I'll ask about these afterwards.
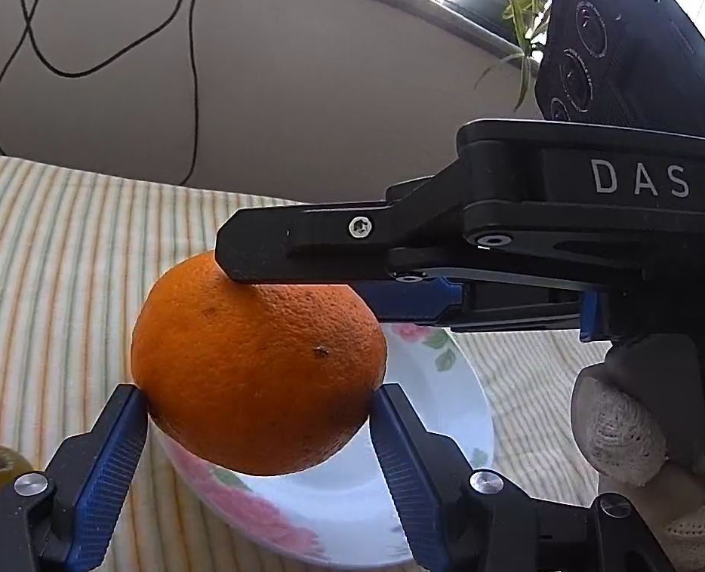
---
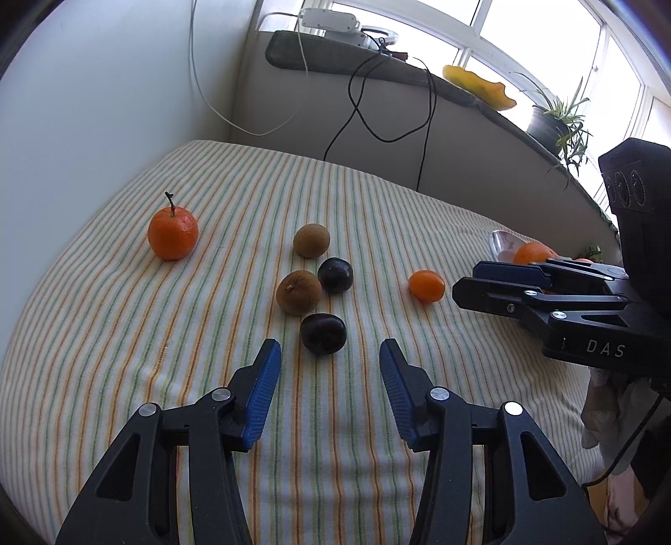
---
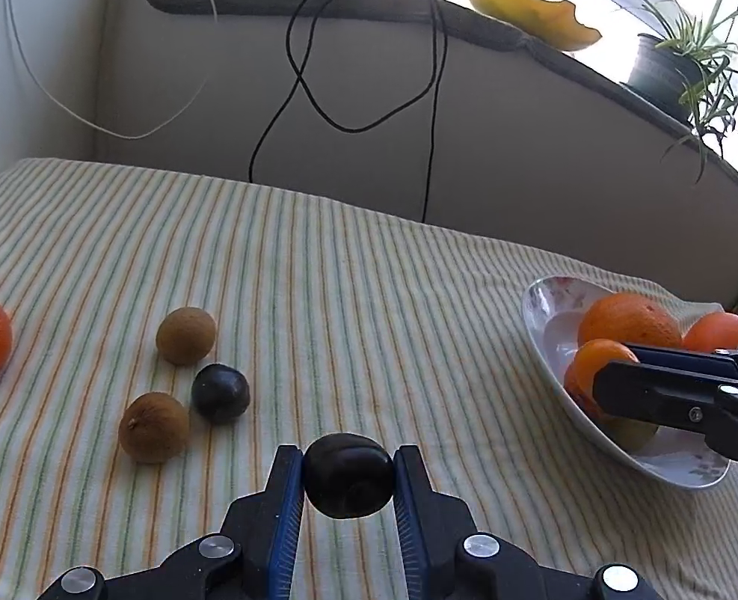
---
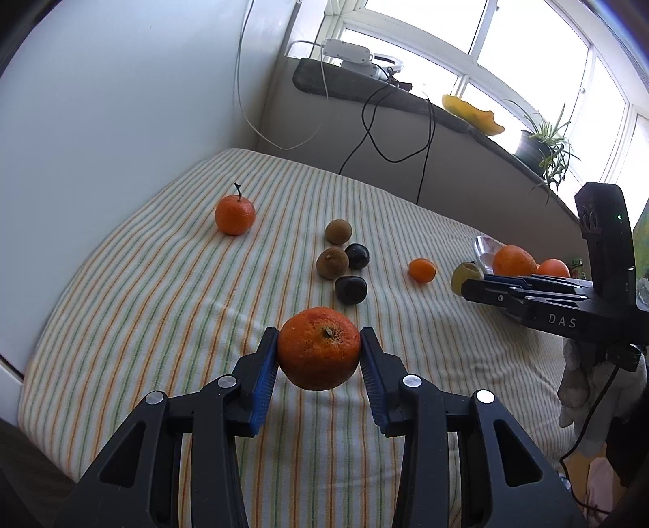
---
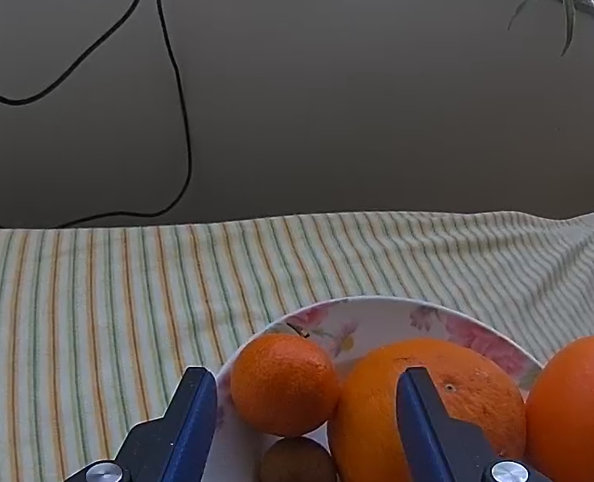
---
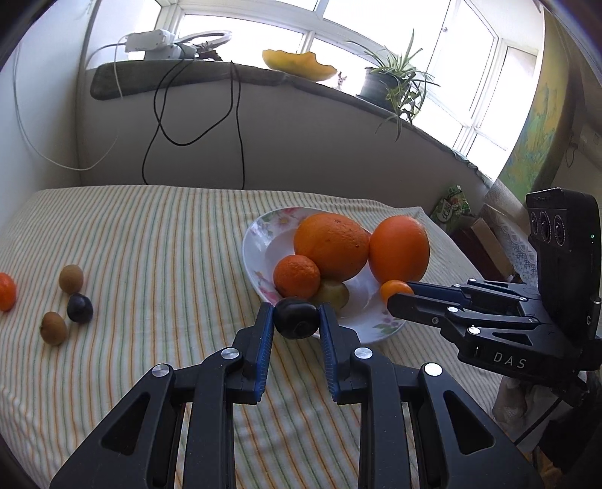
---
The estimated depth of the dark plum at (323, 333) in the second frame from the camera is 127 millimetres.
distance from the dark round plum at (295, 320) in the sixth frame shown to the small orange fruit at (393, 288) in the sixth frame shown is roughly 88 millimetres
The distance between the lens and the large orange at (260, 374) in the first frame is 102 millimetres.
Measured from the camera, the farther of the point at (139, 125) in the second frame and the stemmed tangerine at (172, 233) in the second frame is the point at (139, 125) in the second frame.
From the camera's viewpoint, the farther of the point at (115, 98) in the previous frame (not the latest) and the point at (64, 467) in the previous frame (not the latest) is the point at (115, 98) in the previous frame (not the latest).
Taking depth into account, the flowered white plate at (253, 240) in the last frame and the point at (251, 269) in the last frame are 38 millimetres apart.
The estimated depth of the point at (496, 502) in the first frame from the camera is 73 millimetres.
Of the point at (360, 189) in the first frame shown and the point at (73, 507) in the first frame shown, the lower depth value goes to the point at (73, 507) in the first frame shown.
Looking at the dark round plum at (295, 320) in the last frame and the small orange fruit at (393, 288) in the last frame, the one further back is the small orange fruit.
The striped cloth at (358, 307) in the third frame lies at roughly 260 millimetres from the camera.
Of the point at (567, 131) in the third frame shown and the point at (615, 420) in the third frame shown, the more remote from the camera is the point at (567, 131) in the third frame shown.
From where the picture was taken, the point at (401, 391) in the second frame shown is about 83 millimetres away.
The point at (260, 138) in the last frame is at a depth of 460 millimetres.
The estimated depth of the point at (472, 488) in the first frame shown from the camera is 78 millimetres.
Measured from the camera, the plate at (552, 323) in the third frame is 282 millimetres away.
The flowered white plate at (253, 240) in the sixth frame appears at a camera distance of 212 millimetres.
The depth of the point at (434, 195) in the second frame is 541 millimetres.
